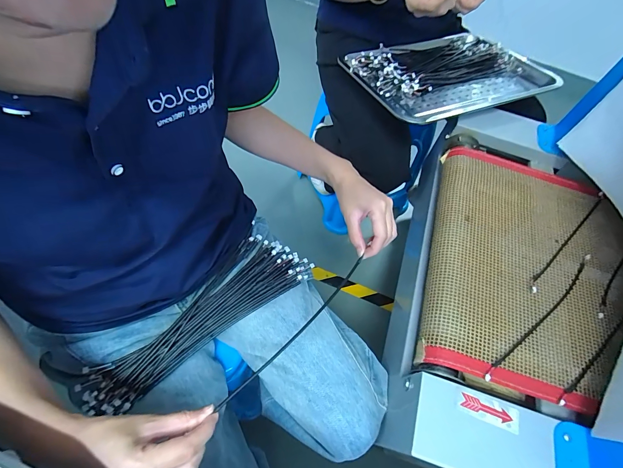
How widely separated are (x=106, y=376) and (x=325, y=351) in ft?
0.874

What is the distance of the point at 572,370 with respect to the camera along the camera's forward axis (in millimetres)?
382

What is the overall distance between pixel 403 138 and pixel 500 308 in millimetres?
399

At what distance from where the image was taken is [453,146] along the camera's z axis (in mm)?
602

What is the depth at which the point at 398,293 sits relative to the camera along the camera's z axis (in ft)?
1.877

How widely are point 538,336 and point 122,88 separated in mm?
525

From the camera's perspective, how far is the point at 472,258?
1.492 feet

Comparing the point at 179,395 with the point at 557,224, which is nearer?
the point at 179,395

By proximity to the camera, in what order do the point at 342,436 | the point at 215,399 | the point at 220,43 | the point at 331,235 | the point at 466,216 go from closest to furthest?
the point at 220,43, the point at 342,436, the point at 215,399, the point at 466,216, the point at 331,235

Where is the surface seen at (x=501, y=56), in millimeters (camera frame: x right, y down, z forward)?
(439, -408, 721)

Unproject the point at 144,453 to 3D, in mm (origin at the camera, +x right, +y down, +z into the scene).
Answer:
(-127, 167, 235)

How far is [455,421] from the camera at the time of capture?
13.10 inches

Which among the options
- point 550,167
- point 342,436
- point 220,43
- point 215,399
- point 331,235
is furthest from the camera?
point 331,235

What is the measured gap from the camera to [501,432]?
0.331m

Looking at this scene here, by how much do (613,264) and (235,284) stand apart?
0.583 m

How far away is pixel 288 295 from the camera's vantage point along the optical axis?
0.447m

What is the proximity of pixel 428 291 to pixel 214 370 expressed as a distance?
33.4 centimetres

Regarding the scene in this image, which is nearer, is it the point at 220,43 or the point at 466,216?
the point at 220,43

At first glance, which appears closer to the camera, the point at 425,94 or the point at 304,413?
the point at 304,413

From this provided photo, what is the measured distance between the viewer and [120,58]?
0.214 metres

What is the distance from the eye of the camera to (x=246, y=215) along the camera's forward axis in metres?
0.494

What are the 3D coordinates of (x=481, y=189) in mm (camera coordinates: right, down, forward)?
(293, -75, 532)

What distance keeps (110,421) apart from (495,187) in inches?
24.11
